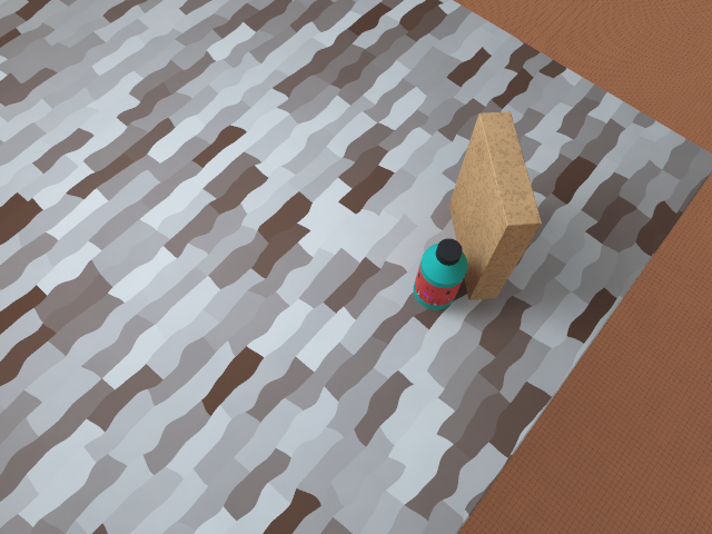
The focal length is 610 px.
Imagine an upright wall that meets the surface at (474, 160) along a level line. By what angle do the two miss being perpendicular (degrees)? 90
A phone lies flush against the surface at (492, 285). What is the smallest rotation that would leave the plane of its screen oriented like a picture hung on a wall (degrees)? 0
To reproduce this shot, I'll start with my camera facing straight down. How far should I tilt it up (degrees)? 27
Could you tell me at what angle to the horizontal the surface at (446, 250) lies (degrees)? 1
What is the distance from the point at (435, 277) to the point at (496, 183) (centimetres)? 14.0
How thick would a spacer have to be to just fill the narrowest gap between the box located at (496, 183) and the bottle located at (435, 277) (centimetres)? 1.5
